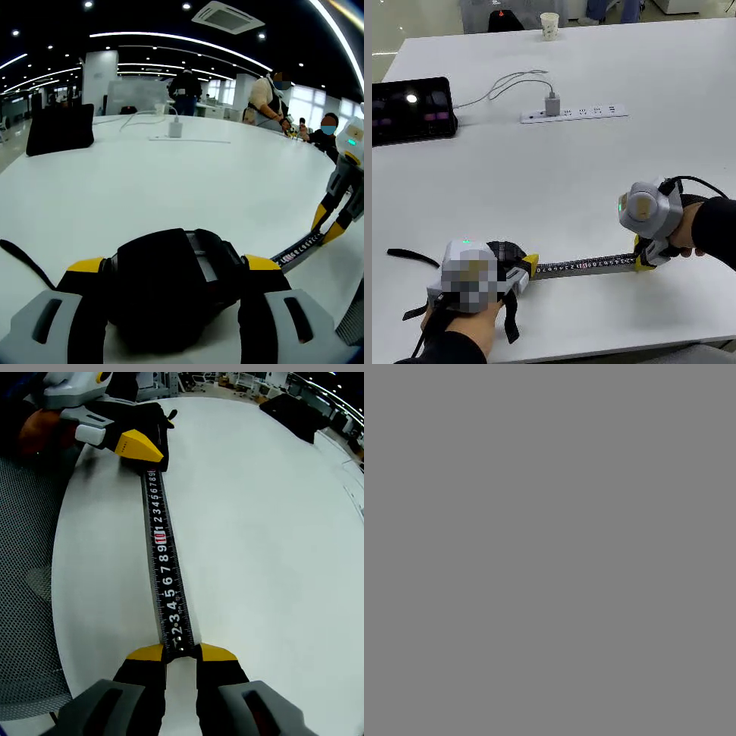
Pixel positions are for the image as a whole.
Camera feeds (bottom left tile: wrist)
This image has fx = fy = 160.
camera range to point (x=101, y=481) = 178 mm.
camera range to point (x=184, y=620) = 110 mm.
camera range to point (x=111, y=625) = 123 mm.
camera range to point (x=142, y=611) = 129 mm.
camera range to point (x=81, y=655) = 111 mm.
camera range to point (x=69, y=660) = 107 mm.
